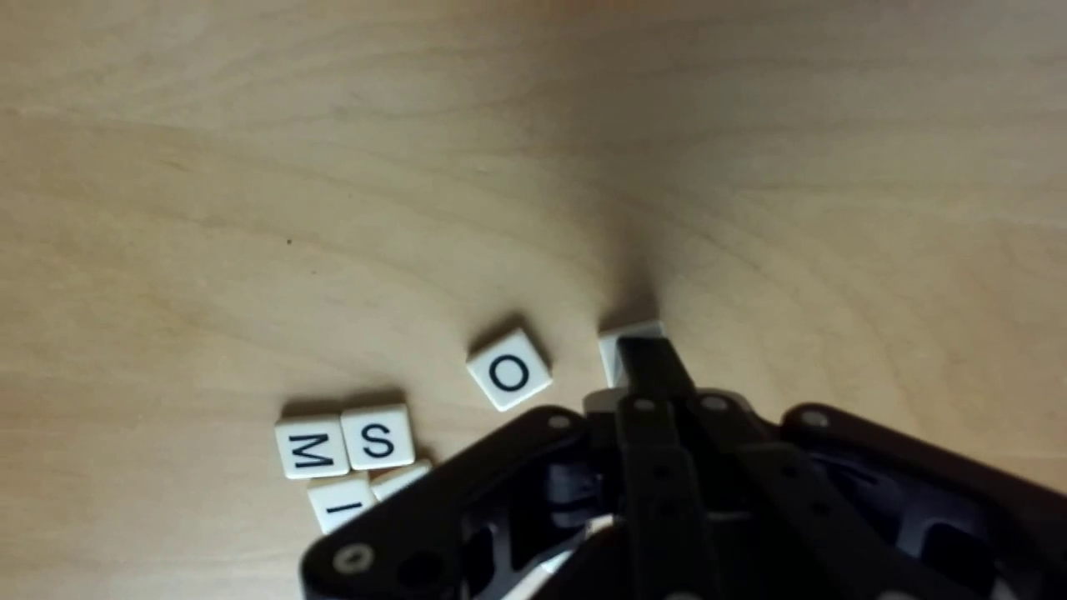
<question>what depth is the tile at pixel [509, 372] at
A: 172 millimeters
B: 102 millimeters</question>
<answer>A</answer>
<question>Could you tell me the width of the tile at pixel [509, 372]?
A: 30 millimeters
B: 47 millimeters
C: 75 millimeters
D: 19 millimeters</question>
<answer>D</answer>
